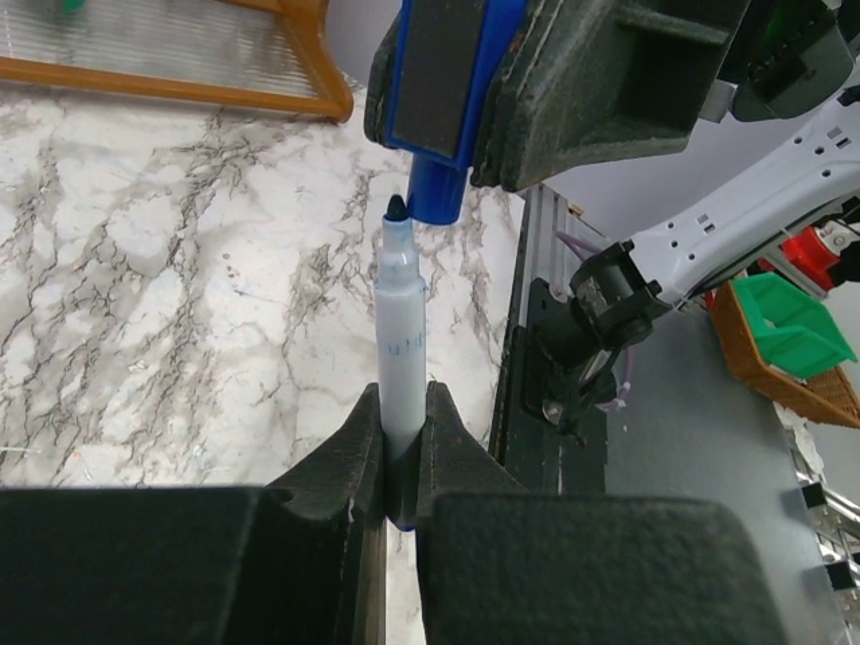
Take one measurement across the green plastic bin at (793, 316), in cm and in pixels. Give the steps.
Actual size ≈ 17.4 cm
Edge pixels: (772, 273), (815, 375)
Size in pixels = √((815 - 772)² + (375 - 273)²) = 111 px
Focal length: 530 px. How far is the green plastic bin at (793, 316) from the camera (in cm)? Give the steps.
Depth = focal length × actual size / size in pixels = 530 × 17.4 / 111 = 83.1 cm
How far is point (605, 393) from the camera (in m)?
0.600
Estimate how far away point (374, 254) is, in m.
0.523
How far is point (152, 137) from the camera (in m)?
0.449
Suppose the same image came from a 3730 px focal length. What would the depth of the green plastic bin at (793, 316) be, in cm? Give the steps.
Depth = focal length × actual size / size in pixels = 3730 × 17.4 / 111 = 584.7 cm
